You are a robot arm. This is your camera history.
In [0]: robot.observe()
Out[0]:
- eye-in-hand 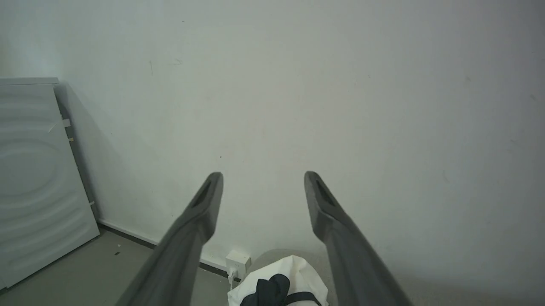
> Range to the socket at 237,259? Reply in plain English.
The camera sees the socket at 237,259 at a depth of 717 millimetres.
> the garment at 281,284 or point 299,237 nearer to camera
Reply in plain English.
In this photo, of the garment at 281,284 and point 299,237, the one closer to the camera is the garment at 281,284.
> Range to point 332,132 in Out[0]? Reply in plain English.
From the lens, point 332,132 in Out[0] is about 556 millimetres away.
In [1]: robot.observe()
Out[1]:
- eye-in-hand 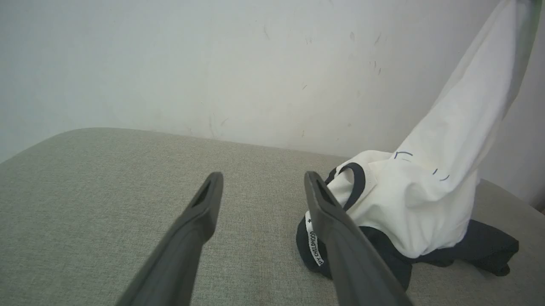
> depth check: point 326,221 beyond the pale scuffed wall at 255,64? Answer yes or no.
no
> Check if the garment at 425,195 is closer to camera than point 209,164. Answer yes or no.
yes
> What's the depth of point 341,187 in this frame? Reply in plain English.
From the look of it, point 341,187 is 218 millimetres from the camera.
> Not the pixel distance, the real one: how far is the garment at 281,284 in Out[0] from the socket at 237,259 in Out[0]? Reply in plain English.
In the real scene, the garment at 281,284 in Out[0] and the socket at 237,259 in Out[0] are separated by 446 millimetres, point to point.
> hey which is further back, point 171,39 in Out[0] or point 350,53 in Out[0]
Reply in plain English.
Of point 171,39 in Out[0] and point 350,53 in Out[0], the one with the larger depth is point 171,39 in Out[0].
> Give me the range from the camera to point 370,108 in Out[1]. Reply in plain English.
The estimated depth of point 370,108 in Out[1] from the camera is 575 millimetres.
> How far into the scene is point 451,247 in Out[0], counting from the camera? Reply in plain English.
The depth of point 451,247 in Out[0] is 515 millimetres.
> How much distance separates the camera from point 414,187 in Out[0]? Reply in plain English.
The depth at point 414,187 in Out[0] is 513 millimetres.
